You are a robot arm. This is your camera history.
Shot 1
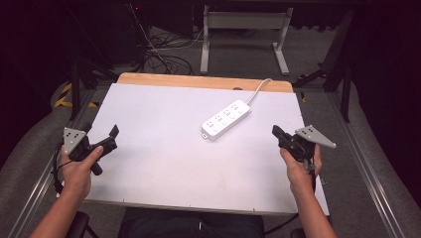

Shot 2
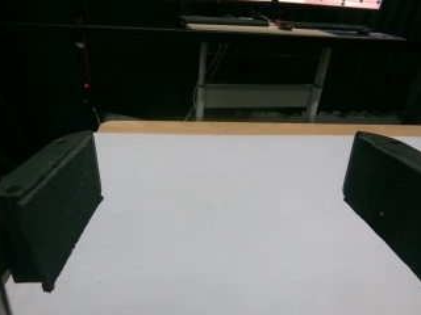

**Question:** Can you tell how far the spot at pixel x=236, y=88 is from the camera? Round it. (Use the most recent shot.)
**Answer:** 6 feet

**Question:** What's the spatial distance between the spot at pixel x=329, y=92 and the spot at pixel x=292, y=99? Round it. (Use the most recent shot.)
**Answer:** 3 feet

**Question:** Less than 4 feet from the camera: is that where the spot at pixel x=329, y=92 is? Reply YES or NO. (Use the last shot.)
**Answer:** NO

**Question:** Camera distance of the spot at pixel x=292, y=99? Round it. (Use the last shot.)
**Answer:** 6 feet

